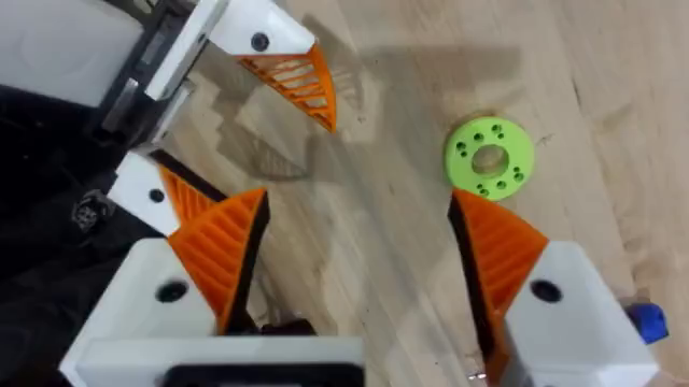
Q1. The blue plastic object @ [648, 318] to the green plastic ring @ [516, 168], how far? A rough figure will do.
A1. approx 9 inches

